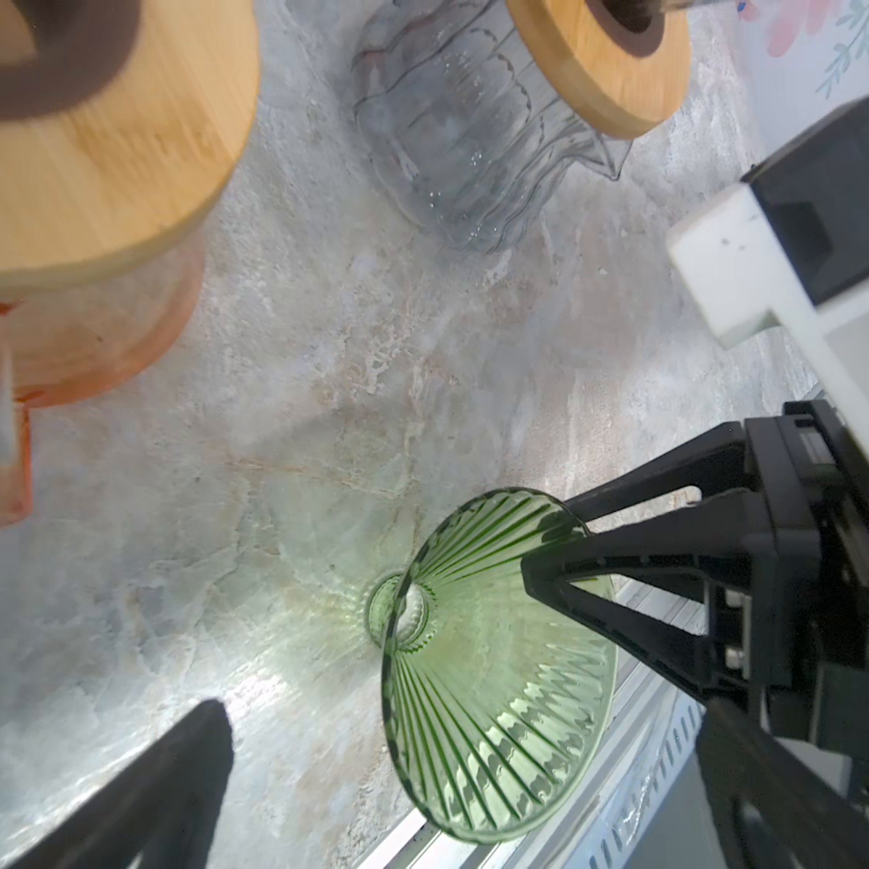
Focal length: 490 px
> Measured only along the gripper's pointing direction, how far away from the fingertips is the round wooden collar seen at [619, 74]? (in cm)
13.4 centimeters
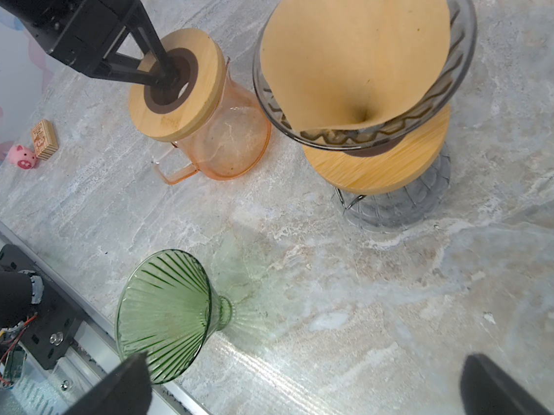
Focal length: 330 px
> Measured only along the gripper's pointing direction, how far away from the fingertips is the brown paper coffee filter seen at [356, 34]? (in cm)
15.2 centimeters
